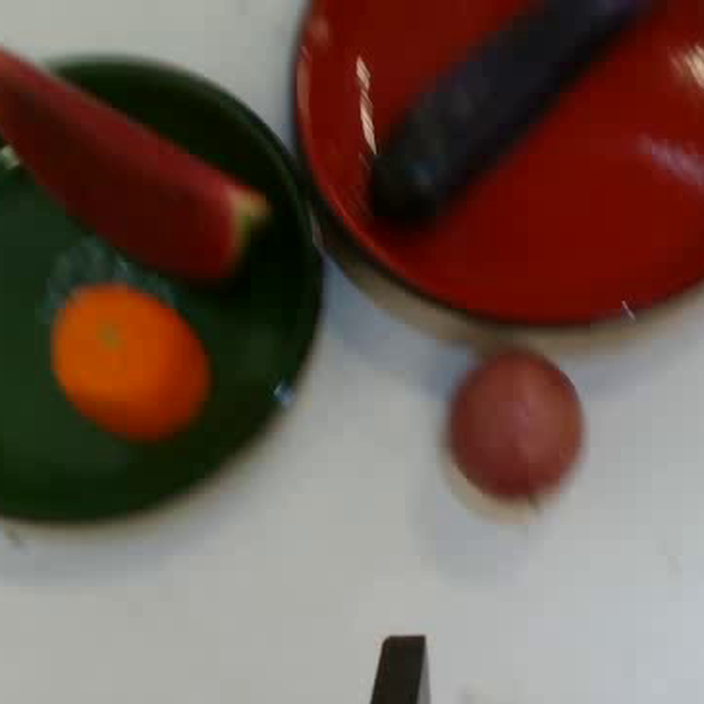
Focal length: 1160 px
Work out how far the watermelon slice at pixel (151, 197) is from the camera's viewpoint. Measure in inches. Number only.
20.1
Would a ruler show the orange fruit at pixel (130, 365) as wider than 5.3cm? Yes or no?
Yes
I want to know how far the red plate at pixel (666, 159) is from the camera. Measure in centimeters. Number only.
56.6
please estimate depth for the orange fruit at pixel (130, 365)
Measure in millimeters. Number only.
499
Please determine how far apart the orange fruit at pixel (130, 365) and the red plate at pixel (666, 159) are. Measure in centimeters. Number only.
27.0
